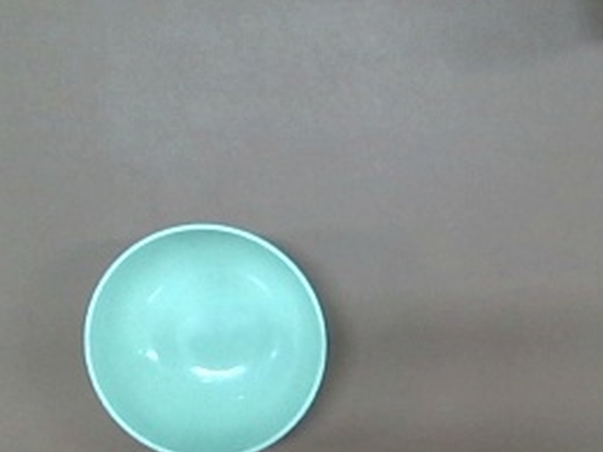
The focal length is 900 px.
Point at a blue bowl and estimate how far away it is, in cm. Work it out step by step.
Location: (205, 327)
Edge pixels: (84, 343), (325, 343)
Size in pixels = 325 - 84 = 241 px
True size ≈ 13.8 cm
Depth = focal length · true size / size in pixels = 900 · 13.8 / 241 = 51.5 cm
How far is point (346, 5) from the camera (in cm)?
52.0
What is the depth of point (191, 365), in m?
0.549
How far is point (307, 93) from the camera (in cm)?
52.9
